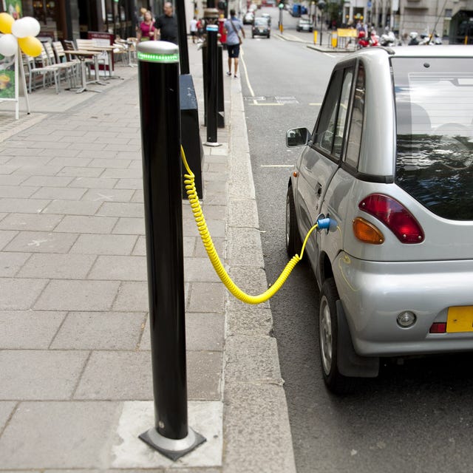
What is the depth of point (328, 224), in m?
3.244
